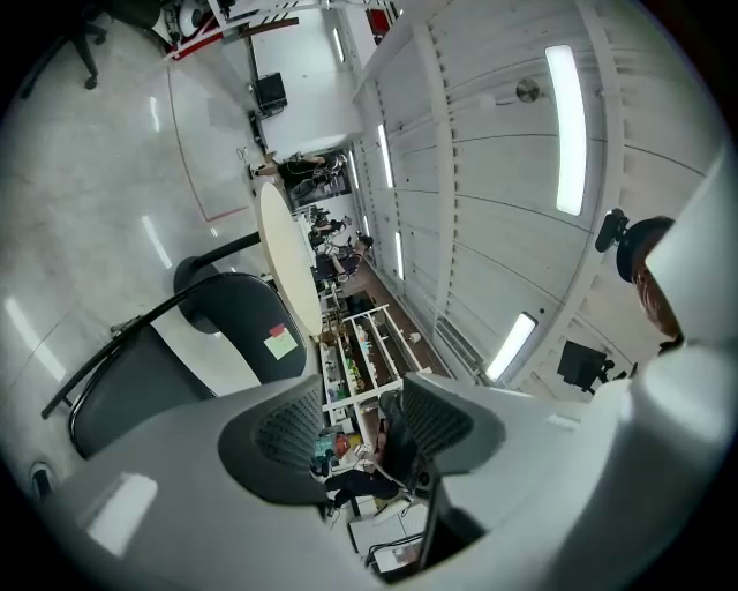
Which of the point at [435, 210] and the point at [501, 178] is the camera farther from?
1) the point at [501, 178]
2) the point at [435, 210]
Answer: 2) the point at [435, 210]
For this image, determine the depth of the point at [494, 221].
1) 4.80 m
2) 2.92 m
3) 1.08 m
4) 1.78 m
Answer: 4) 1.78 m
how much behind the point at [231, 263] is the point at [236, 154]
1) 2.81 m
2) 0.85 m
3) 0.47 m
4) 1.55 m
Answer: 3) 0.47 m
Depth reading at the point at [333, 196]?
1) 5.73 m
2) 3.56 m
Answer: 1) 5.73 m
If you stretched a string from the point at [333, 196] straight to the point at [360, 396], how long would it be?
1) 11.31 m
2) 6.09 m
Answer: 2) 6.09 m
